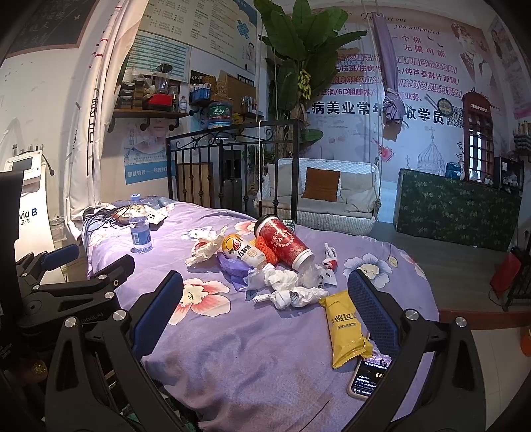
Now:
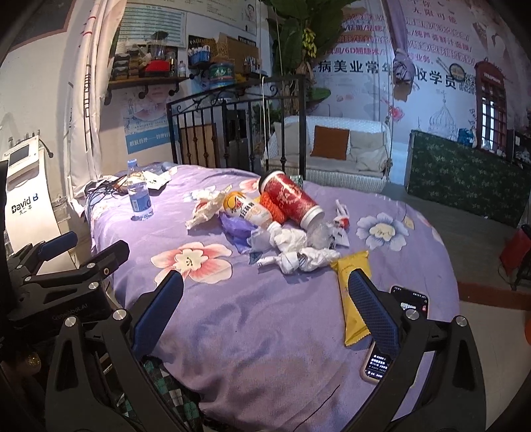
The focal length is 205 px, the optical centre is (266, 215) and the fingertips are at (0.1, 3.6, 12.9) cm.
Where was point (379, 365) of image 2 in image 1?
[364, 383]
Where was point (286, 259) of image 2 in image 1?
[280, 296]
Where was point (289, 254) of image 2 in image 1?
[282, 292]
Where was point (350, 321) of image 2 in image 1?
[336, 348]
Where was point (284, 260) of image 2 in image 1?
[278, 297]
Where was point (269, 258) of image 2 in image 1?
[264, 295]
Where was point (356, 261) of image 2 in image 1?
[342, 298]
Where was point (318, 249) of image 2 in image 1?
[308, 288]
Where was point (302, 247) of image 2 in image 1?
[294, 286]
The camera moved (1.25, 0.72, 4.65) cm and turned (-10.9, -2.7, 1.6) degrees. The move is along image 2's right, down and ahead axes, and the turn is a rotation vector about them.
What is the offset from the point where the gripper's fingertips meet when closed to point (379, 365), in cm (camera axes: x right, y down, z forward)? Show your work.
Match in image 1: (364, 383)
Lens distortion: too large to triangulate
Depth by eye: about 15.7 cm
Right of the camera: about 12.7 cm
Down from the camera: about 16.8 cm
From the fingertips = (right, down, depth) - fingertips = (12.7, 16.8, 15.7) - (0.1, 3.6, 12.9) = (12.6, 13.2, 2.8) cm
Between the fingers? no
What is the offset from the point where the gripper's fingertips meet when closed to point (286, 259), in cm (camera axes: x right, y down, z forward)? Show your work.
Match in image 1: (280, 296)
Lens distortion: small
Without the rotation = (280, 296) rotated by (10.9, 2.7, -1.6) degrees = (290, 253)
Shift in y = 253 - 259 = -6 px, too small to triangulate
Depth by eye: about 30.7 cm
Right of the camera = (x - centre x) * depth / focal length = (286 - 266) * 30.7 / 205 = 3.0 cm
Down from the camera = (y - centre y) * depth / focal length = (259 - 215) * 30.7 / 205 = 6.6 cm
From the fingertips = (right, down, depth) - fingertips = (3.0, 6.6, 30.7) - (0.1, 3.6, 12.9) = (2.9, 3.0, 17.8) cm
Between the fingers? no
